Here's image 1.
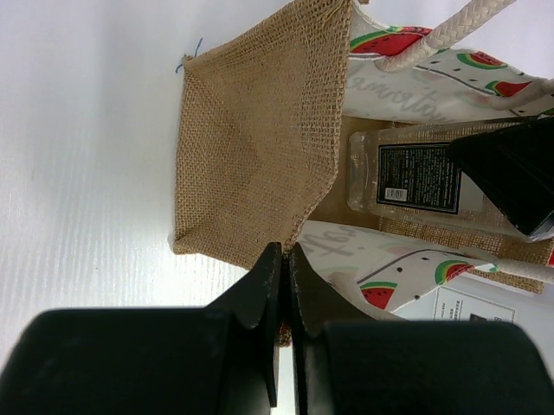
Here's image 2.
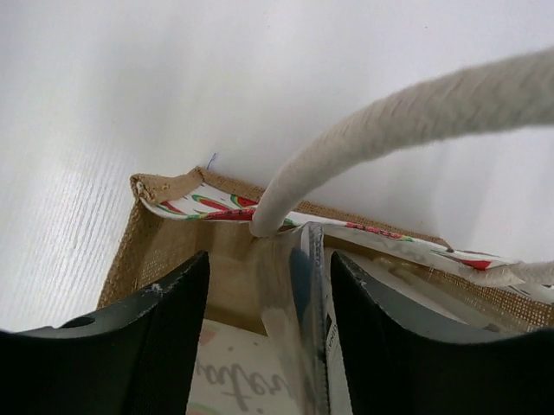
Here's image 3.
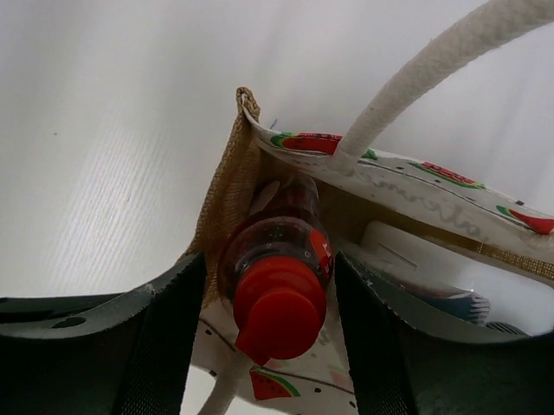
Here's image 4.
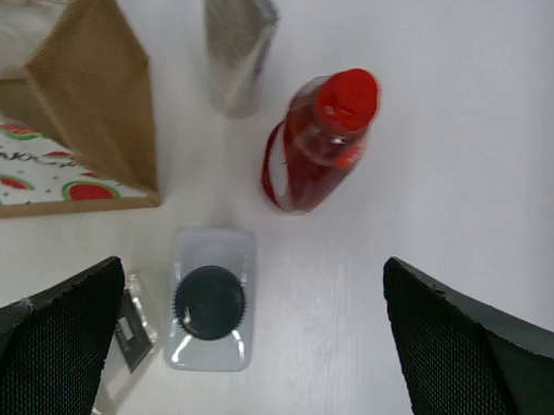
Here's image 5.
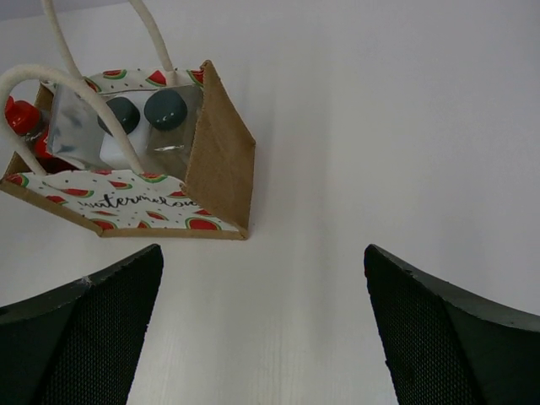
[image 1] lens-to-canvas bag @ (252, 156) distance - 20 cm.
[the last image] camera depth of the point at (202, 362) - 37 cm.
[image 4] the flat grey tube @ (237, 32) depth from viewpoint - 24 cm.
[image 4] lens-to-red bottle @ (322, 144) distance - 22 cm.
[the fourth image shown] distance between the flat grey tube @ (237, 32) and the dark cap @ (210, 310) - 16 cm.
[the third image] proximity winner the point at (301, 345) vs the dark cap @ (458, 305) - The point at (301, 345).
